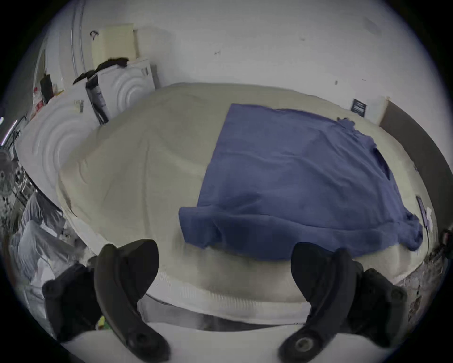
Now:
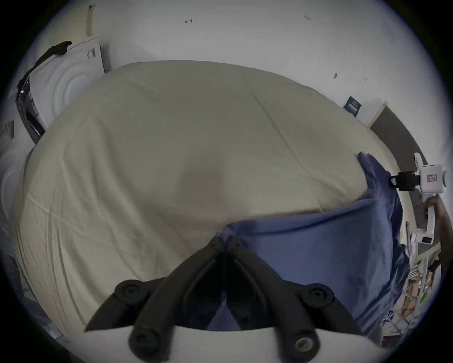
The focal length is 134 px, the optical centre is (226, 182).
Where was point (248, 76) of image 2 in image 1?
[263, 90]
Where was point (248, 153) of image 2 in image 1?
[254, 116]
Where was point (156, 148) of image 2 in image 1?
[213, 114]
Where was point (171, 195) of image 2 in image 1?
[220, 124]
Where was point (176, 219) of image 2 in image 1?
[221, 128]
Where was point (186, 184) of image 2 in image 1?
[226, 121]
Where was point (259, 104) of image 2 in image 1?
[265, 102]
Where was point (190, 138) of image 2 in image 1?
[228, 112]
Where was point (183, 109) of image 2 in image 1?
[223, 104]
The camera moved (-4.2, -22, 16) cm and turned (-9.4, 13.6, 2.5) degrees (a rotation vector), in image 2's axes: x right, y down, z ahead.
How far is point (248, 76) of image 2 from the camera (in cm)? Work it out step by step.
Match in image 1: (263, 90)
Lens distortion: too large to triangulate
Depth ≈ 40.6 cm
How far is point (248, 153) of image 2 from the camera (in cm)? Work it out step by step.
Match in image 1: (254, 116)
Lens distortion: too large to triangulate
Depth ≈ 18.1 cm
